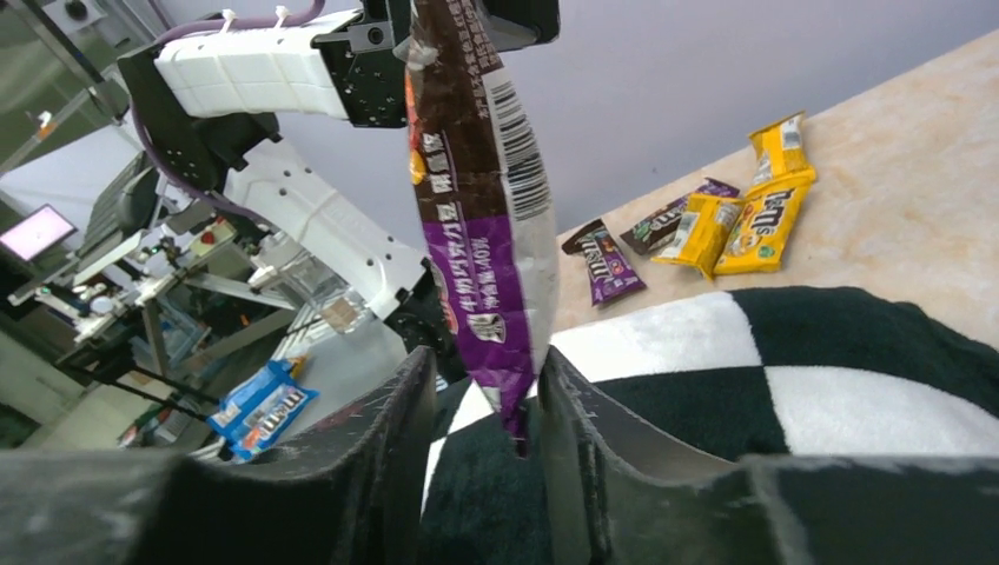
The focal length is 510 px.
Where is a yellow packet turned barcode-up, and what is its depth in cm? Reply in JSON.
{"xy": [709, 217], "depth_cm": 53.8}
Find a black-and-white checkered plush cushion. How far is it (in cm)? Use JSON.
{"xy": [795, 370], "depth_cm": 21.5}
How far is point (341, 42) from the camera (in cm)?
29.8
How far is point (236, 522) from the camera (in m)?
0.04
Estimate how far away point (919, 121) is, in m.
0.51
